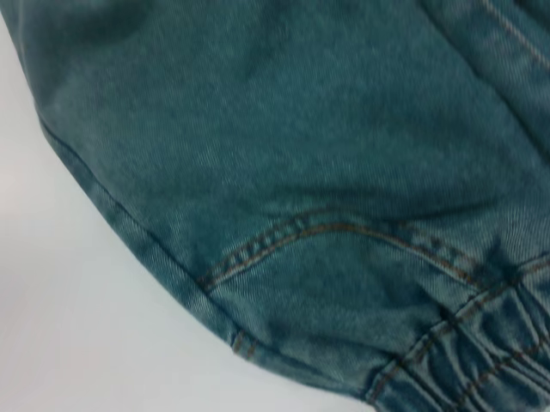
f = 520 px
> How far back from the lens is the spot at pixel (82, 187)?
25.7 centimeters
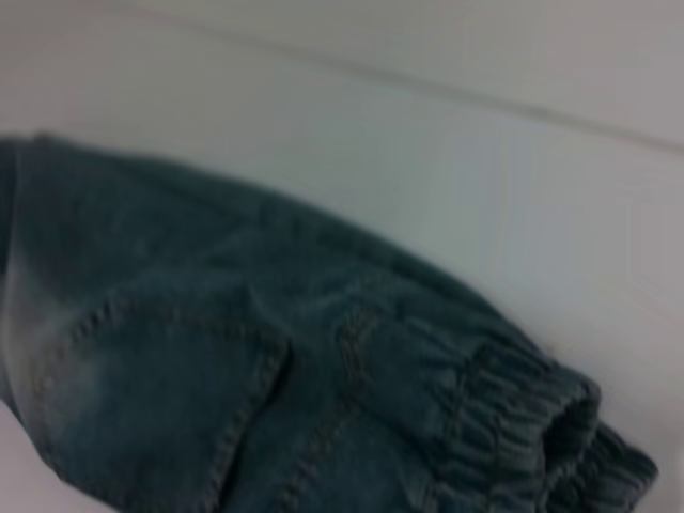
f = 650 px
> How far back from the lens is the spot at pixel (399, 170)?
41.1 centimeters
